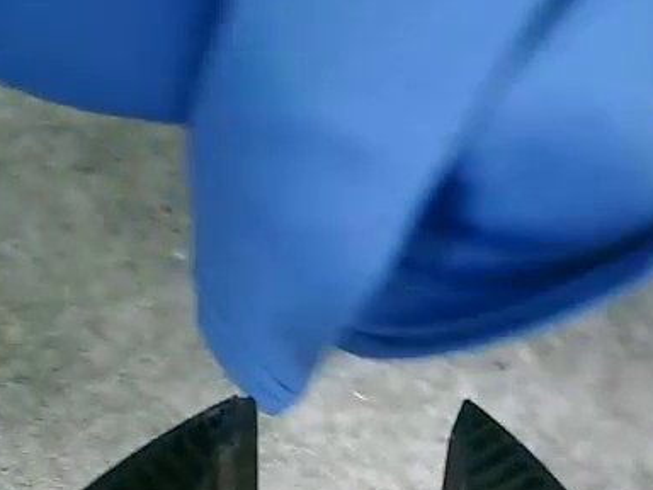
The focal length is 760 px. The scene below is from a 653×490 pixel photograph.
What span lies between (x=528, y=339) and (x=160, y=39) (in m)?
0.104

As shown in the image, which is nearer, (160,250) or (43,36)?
(43,36)

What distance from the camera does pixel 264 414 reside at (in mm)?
194

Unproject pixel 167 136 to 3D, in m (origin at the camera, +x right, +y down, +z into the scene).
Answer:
(-0.033, -0.022, 0.159)

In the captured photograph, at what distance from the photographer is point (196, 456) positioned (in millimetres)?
115

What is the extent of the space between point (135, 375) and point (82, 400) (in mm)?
17

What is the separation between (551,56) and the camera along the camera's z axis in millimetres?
141

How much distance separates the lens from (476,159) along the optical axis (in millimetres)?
151

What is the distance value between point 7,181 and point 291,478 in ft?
0.345

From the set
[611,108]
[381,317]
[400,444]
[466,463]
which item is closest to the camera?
[466,463]

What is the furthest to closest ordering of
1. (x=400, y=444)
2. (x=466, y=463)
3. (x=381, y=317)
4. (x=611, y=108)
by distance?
(x=400, y=444) > (x=381, y=317) > (x=611, y=108) > (x=466, y=463)

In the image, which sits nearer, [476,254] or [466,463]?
[466,463]

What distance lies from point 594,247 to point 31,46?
119 millimetres

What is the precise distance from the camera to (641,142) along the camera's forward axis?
0.148 meters

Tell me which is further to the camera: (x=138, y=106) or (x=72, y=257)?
(x=72, y=257)

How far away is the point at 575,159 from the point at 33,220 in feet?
0.377

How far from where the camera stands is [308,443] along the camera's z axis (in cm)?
19.8

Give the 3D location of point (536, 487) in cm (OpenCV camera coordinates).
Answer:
(2.9, 3.4, 10.5)

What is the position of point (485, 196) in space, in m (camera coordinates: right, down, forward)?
(0.032, -0.010, 0.155)

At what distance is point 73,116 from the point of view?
0.518ft

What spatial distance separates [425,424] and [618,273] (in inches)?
2.44

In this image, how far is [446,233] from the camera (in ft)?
0.526

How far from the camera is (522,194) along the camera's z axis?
155 mm
